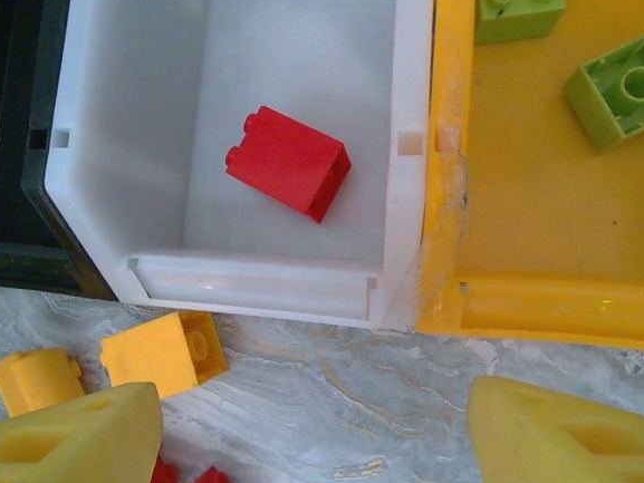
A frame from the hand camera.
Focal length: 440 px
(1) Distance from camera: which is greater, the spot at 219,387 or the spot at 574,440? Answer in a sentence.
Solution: Of the spot at 219,387 and the spot at 574,440, the one farther from the camera is the spot at 219,387.
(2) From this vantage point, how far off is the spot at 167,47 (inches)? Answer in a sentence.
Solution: From the lens, the spot at 167,47 is about 7.3 inches away.
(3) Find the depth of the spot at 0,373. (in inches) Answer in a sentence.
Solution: Looking through the camera, the spot at 0,373 is about 7.4 inches away.
